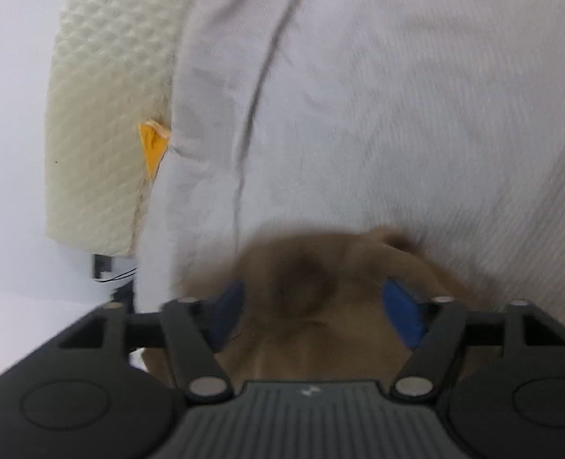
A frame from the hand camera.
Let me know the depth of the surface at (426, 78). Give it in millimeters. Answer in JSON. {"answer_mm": 247}
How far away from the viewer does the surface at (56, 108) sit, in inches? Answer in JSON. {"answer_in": 34.1}
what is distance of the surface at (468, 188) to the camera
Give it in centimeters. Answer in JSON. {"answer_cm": 21.7}
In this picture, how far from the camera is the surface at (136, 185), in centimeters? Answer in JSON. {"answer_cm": 109.7}
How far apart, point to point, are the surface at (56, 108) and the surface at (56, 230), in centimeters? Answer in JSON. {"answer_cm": 49.8}
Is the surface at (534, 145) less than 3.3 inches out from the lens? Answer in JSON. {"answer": false}
